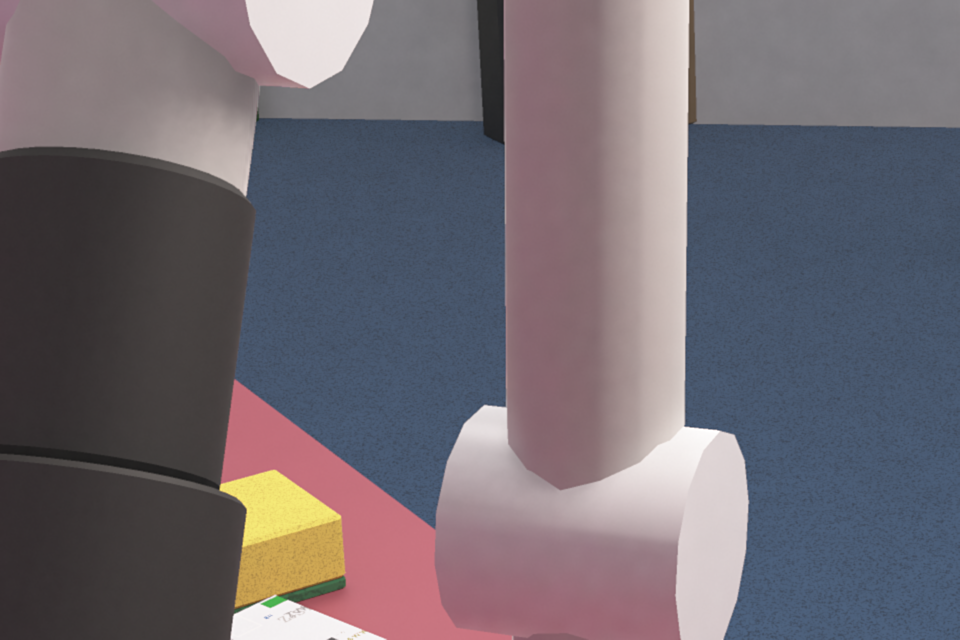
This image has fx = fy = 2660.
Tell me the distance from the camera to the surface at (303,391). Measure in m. 3.25 m
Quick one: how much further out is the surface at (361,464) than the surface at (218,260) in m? 2.40 m
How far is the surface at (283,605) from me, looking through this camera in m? 1.23 m
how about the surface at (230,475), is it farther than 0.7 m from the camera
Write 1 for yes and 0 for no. 1
